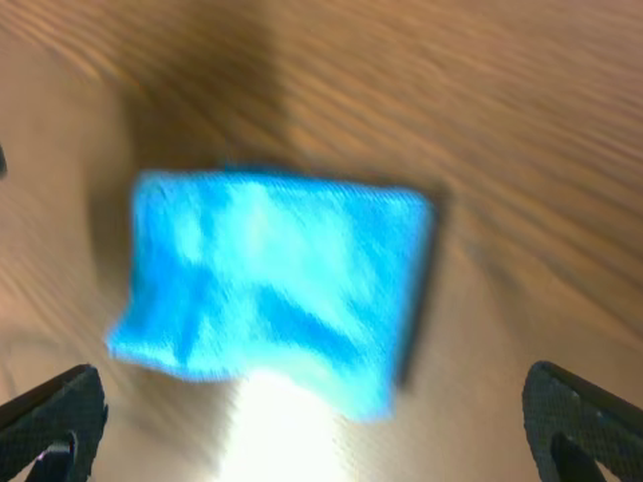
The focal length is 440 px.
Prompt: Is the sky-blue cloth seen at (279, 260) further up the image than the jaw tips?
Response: Yes.

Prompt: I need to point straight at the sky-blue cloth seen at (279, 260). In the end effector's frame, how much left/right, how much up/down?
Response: In the gripper's frame, pointing the fingers straight at the sky-blue cloth seen at (279, 260) calls for a shift of 0.015 meters left and 0.034 meters down.

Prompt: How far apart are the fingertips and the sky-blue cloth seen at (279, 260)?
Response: The sky-blue cloth seen at (279, 260) is 0.136 meters away.

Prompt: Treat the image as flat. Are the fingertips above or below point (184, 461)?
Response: The fingertips appear above point (184, 461) in the image.

